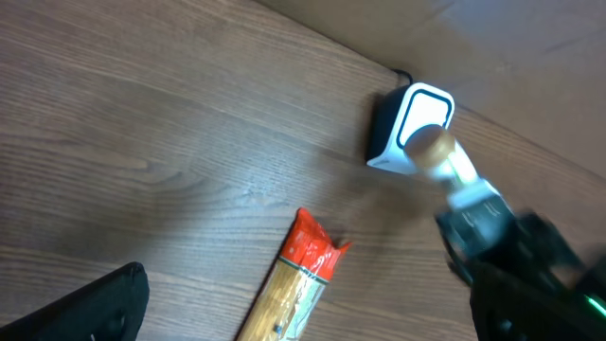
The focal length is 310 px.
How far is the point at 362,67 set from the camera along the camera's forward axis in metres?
0.49

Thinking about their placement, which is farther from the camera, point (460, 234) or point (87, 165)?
point (87, 165)

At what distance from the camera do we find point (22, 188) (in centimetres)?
32.4

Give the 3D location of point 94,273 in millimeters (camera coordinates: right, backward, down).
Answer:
(-238, -344, 115)

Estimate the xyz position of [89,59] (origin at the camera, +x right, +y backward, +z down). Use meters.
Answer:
(-0.249, -0.352, -0.131)

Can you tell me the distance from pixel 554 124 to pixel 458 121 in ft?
0.54

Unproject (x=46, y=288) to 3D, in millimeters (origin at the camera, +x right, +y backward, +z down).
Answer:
(-277, -328, 125)

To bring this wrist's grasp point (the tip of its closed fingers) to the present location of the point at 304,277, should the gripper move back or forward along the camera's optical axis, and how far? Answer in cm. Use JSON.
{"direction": "forward", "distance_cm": 29.8}

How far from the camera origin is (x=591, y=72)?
1.297 ft

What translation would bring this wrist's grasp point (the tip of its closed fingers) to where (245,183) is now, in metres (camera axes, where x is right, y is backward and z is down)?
(-0.077, -0.317, -0.019)

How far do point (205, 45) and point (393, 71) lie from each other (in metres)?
0.30

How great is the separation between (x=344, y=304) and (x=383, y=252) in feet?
0.33

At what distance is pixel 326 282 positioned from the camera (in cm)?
40.6

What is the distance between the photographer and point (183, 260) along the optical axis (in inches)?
14.94

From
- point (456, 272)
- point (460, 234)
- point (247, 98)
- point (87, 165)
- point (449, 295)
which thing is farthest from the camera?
point (449, 295)

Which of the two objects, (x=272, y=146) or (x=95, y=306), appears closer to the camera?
(x=95, y=306)

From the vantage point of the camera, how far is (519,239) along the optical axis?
272 mm

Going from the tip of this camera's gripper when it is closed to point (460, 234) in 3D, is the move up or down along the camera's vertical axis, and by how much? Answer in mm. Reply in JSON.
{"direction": "down", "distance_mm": 22}

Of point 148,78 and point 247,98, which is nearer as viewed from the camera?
point 148,78

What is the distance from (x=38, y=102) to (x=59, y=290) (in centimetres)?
20.6

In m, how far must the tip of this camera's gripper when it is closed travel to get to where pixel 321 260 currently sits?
0.32

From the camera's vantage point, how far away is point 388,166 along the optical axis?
1.532ft

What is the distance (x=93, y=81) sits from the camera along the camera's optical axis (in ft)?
1.16

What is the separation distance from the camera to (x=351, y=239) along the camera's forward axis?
46.9 cm

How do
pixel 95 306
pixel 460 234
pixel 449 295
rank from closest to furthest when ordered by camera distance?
pixel 95 306, pixel 460 234, pixel 449 295

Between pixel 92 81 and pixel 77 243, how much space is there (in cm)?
18.5

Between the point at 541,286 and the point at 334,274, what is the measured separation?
259mm
